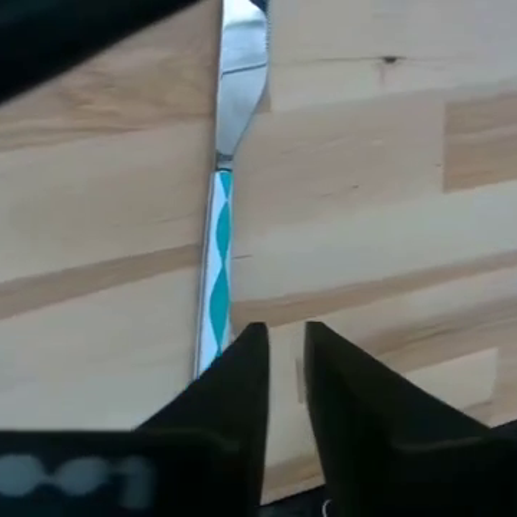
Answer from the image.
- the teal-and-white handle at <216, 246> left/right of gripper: left
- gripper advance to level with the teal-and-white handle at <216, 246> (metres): 0.07
